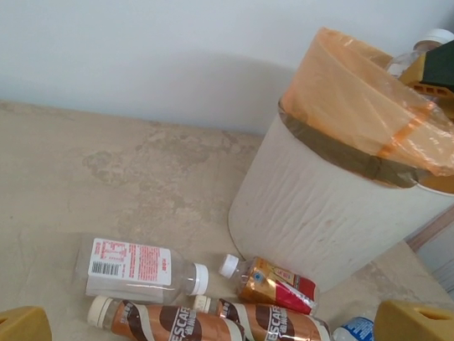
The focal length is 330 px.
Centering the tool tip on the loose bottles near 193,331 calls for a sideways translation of 1.5 cm left.
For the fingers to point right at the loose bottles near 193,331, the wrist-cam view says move down.
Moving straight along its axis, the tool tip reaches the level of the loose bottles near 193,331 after 16.8 cm.
